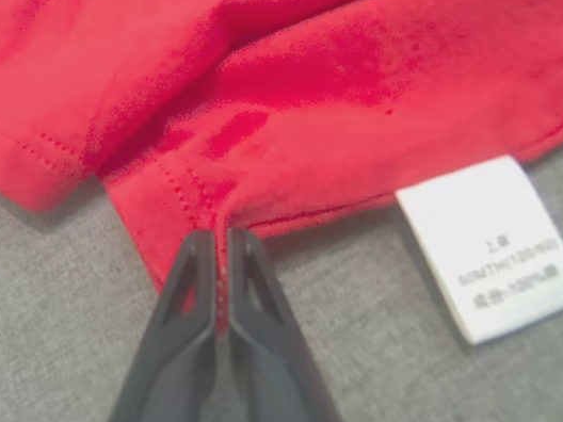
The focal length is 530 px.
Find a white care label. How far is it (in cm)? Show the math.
Pixel: (509, 278)
Opposite edges: (458, 171), (529, 323)
Apparent size = √((529 − 458)² + (323 − 171)²) = 168 px
Real size ≈ 3.1 cm
Distance = focal length × real size ÷ apparent size = 530 × 3.1 ÷ 168 = 9.8 cm
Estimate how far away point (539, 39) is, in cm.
11.9
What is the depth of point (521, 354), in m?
0.10
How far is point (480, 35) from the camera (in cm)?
12.1
